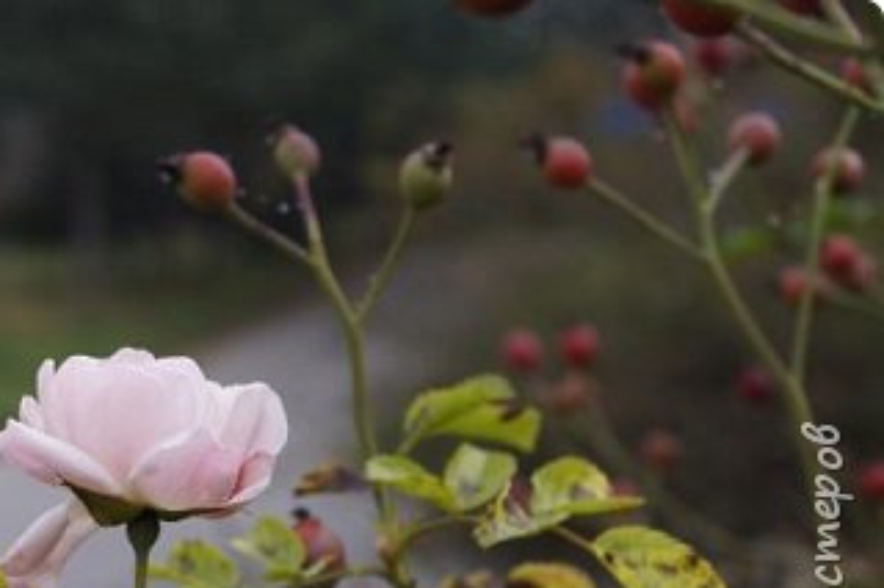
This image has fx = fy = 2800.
The green leaf at x=551, y=501 to the pink rose flower at x=133, y=448, how far in cm? Estimated: 13.0 centimeters.
In this picture, how far from the camera is the pink rose flower in cm? Depth: 54.9 centimeters.
